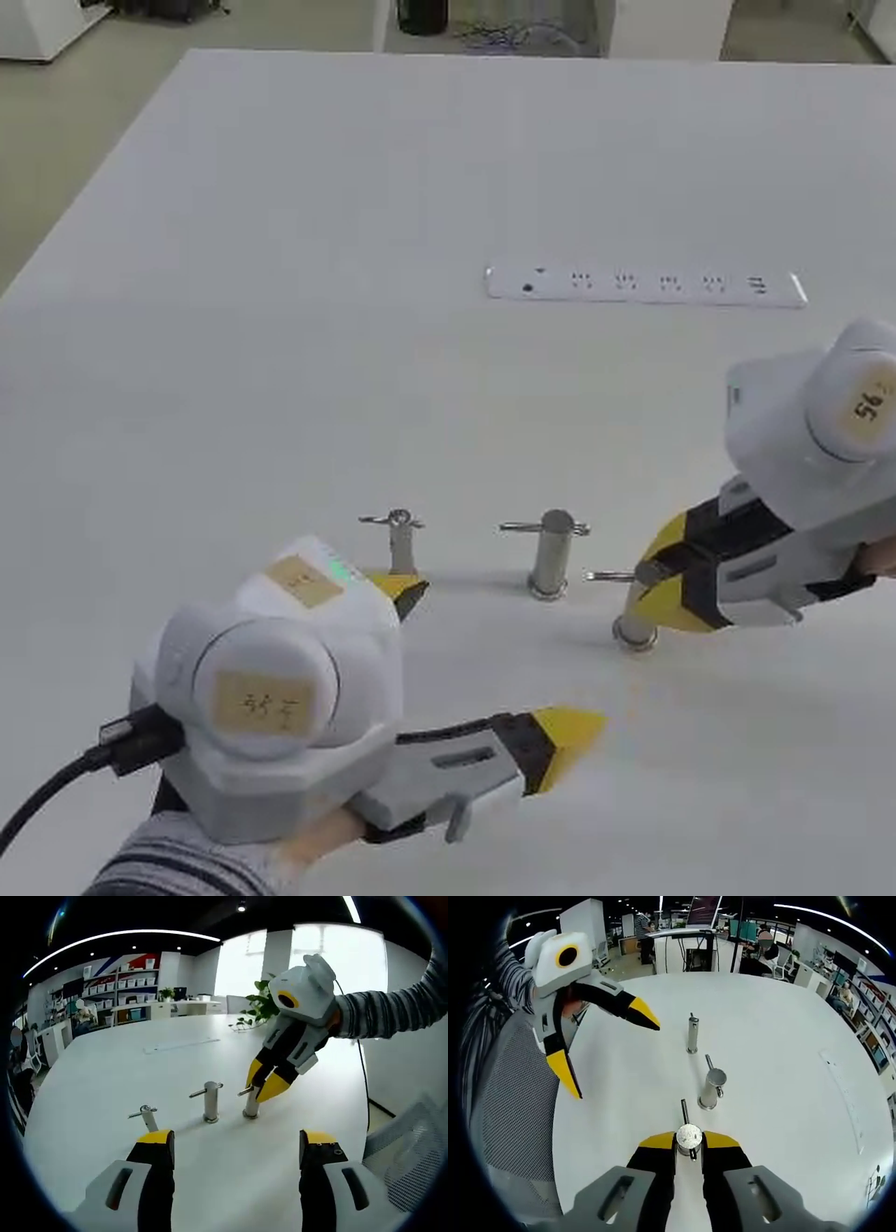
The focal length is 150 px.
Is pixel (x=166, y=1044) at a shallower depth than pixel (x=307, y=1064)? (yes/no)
No
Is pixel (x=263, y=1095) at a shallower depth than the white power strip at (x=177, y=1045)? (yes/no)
Yes
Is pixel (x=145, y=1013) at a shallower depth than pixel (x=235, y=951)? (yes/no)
No
